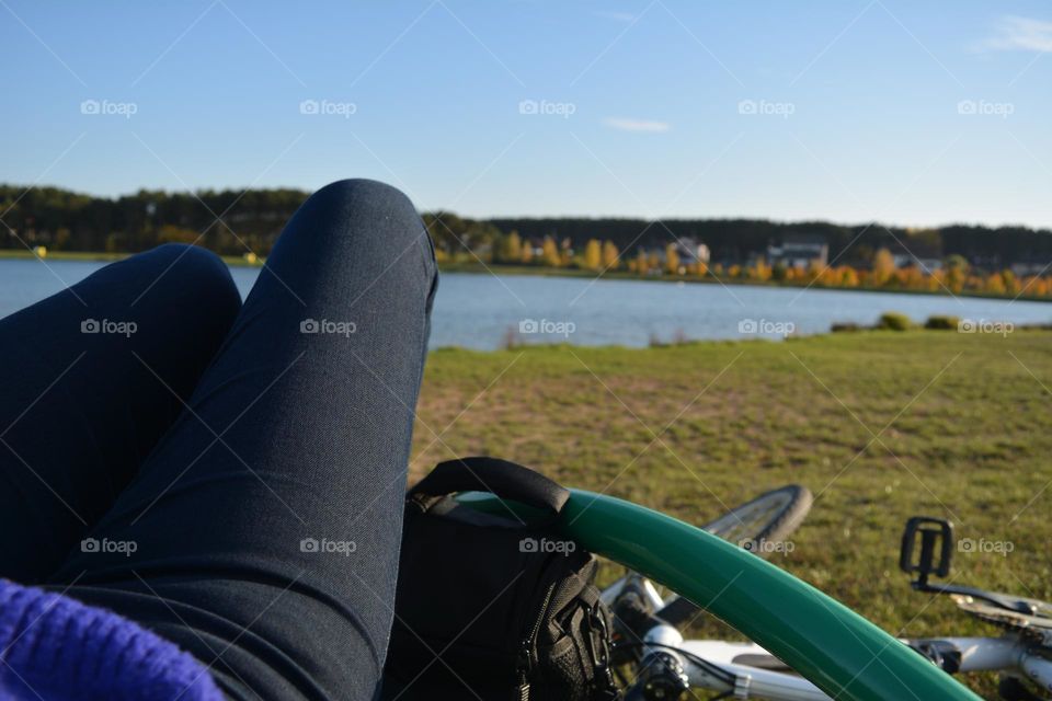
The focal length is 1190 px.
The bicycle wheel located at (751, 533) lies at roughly one hundred ninety-four centimetres from the camera.
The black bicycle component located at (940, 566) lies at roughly one hundred forty centimetres from the camera.
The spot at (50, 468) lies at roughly one hundred fifteen centimetres from the camera.
